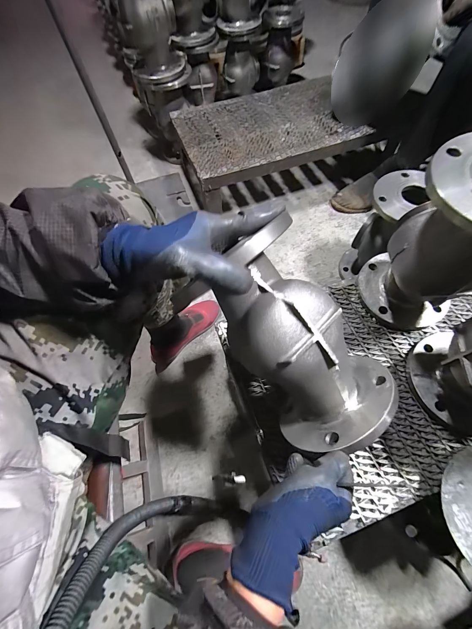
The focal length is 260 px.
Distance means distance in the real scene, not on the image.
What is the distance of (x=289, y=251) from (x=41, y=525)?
0.826 meters

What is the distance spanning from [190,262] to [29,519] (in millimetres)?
219

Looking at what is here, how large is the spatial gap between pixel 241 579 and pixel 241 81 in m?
1.437

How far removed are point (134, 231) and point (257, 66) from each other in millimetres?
1197

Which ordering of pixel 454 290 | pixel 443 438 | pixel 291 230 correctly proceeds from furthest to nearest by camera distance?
pixel 291 230
pixel 443 438
pixel 454 290

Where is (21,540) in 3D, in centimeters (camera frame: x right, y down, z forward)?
(-14.3, 15.0, 17.6)

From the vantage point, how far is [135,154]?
113.6cm

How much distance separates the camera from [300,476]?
0.269 m

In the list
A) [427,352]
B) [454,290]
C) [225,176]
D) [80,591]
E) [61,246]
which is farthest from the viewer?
[225,176]

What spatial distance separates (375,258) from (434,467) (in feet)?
1.278

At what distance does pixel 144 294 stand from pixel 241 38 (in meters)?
1.147

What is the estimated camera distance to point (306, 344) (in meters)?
0.284

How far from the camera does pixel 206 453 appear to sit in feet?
2.031

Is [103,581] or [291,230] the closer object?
[103,581]

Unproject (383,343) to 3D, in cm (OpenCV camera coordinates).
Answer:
(28.4, 5.6, 50.8)

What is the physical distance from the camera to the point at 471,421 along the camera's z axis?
0.425 m

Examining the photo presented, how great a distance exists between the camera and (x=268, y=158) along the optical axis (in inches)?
30.33

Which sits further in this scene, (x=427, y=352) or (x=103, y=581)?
(x=427, y=352)

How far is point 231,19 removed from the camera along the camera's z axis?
961 millimetres

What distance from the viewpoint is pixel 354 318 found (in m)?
0.537

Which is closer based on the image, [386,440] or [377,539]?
[386,440]

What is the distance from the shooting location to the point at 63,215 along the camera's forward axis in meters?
0.227

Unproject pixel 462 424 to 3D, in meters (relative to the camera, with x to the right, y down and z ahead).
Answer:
(0.365, 0.176, 0.425)
